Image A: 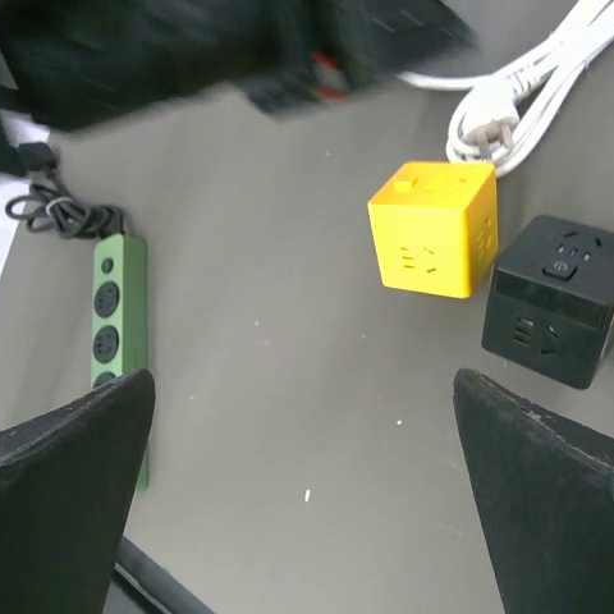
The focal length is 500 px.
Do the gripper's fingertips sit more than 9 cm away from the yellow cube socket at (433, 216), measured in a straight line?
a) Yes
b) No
a) Yes
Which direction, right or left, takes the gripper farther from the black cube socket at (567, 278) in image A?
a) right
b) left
b) left
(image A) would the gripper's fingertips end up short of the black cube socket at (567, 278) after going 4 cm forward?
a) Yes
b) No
a) Yes
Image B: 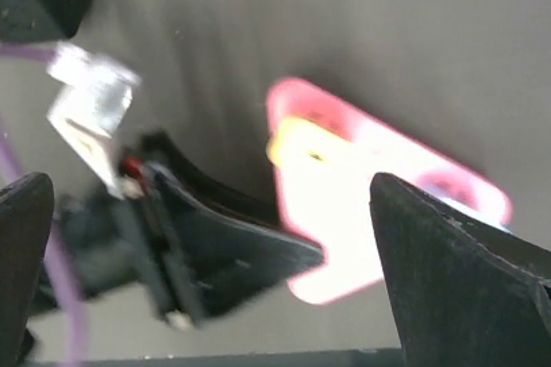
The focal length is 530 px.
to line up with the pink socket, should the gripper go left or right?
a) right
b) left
a) right
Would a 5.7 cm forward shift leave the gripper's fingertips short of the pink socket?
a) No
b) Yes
b) Yes
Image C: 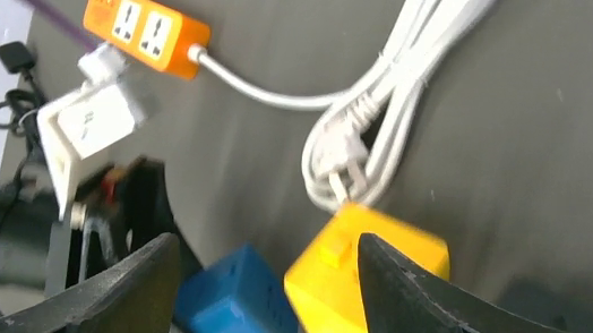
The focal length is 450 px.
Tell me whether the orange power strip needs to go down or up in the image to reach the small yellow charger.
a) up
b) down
b) down
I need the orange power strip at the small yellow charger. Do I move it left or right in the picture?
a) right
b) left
a) right
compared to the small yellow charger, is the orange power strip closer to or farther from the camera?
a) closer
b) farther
b) farther
